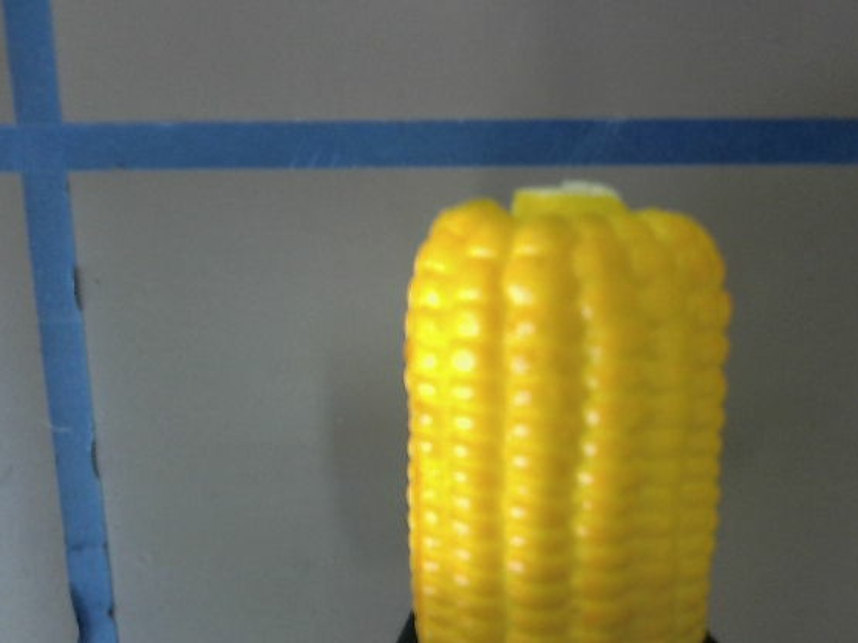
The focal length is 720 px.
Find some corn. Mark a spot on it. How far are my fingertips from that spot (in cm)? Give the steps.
Where the fingertips would meet: at (541, 617), depth ≈ 16.0 cm
Corn: at (569, 316), depth ≈ 8.1 cm
Ahead = object depth − fingertip depth = 8.1 − 16.0 = -7.9 cm
Right of the fingertips ≈ -0.3 cm
Down from the fingertips ≈ -6.3 cm
Total distance = √(ahead² + right² + down²) = √((-7.9)² + (-0.3)² + (-6.3)²) = 10.1 cm
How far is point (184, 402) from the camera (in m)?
0.163
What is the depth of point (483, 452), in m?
0.086
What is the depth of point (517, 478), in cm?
8.5
